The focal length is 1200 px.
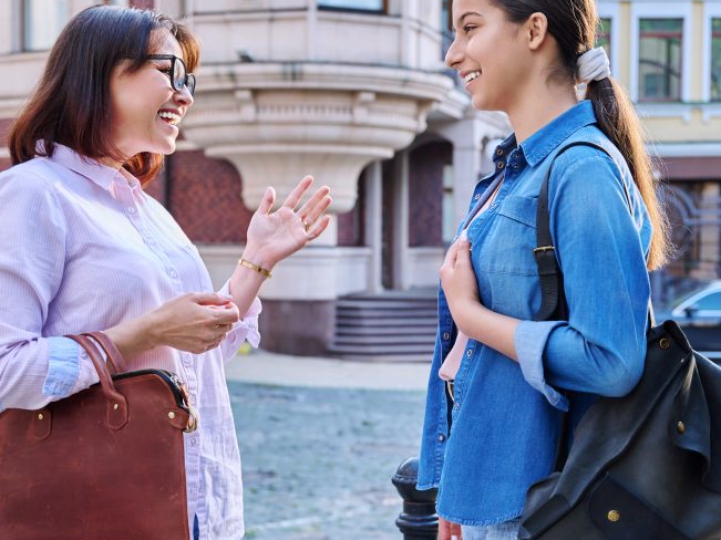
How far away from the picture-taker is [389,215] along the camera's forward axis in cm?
2391

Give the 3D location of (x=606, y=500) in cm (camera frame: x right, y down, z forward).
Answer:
(44, 42, 218)

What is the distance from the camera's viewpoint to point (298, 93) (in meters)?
18.4

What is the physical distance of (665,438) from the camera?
2197 mm

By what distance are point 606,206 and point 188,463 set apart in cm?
104

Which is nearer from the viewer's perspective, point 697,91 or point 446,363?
point 446,363

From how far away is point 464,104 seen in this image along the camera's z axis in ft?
73.7

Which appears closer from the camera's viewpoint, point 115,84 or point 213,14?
point 115,84

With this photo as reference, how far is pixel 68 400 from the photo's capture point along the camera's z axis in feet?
7.71

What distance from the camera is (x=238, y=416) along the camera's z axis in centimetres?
1293

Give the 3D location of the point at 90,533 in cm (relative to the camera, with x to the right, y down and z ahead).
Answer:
(-53, 52, 235)

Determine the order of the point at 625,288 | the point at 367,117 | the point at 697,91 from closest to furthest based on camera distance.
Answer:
the point at 625,288 < the point at 367,117 < the point at 697,91

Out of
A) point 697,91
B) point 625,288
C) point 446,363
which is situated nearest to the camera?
point 625,288

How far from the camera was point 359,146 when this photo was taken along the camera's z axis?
1892cm

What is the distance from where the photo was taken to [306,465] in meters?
9.96

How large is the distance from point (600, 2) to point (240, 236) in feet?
38.7

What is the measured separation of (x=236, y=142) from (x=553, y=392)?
1685 centimetres

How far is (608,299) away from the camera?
86.5 inches

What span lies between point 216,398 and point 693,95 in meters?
26.7

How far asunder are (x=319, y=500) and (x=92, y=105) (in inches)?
242

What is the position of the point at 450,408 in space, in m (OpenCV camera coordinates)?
(0.19, 0.30, 2.62)

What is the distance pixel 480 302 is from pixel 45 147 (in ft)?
3.28
